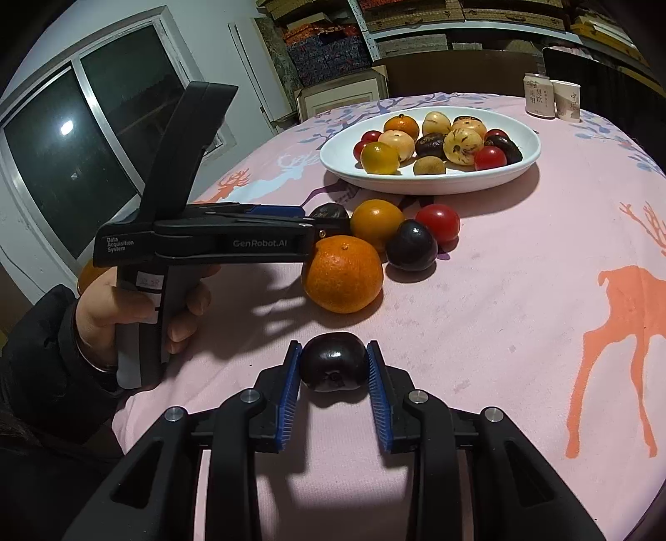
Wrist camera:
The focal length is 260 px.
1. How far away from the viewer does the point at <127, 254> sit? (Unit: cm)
around 9.5 cm
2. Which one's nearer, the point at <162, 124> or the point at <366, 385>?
the point at <366, 385>
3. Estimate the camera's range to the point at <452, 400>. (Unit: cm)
around 10.1 cm
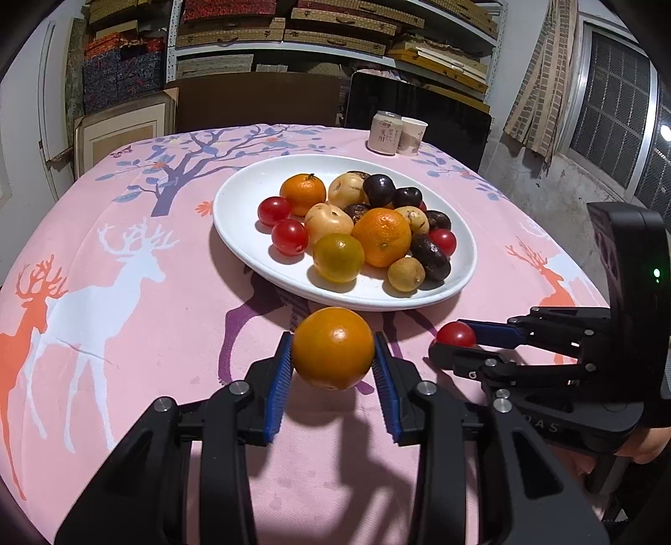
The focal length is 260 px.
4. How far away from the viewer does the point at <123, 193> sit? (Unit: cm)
around 25.8 cm
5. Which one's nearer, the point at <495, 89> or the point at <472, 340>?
the point at <472, 340>
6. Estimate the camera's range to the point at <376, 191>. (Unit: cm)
around 23.0 cm
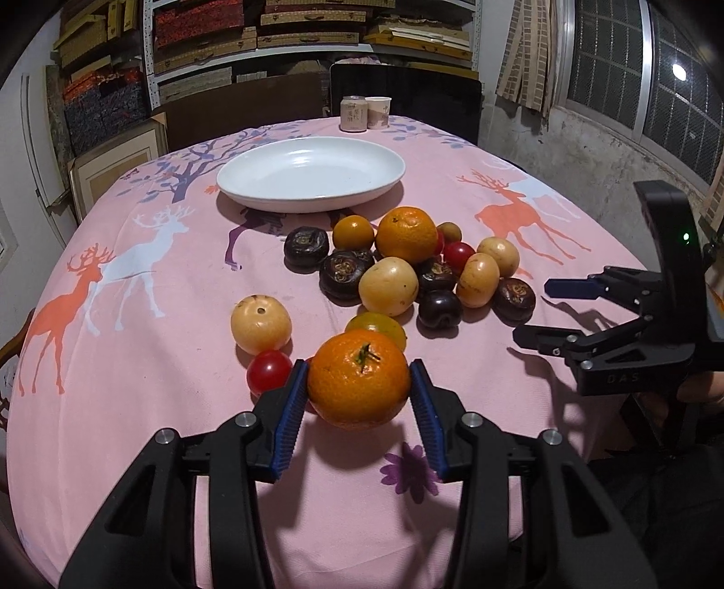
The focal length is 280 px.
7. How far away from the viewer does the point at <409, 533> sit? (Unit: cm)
around 9.7 cm
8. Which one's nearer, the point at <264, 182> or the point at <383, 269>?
the point at <383, 269>
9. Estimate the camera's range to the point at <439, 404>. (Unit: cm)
around 8.5 cm
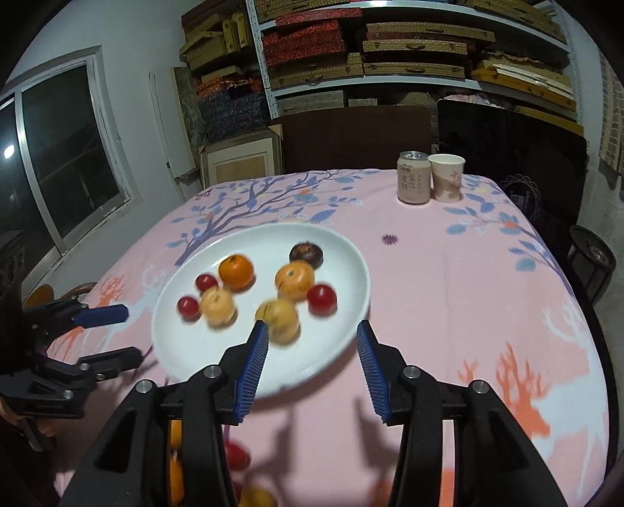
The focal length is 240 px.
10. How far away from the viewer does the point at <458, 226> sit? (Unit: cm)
around 33.2 cm
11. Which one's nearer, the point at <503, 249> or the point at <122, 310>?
the point at <122, 310>
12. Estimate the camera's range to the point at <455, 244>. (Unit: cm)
around 30.1 cm
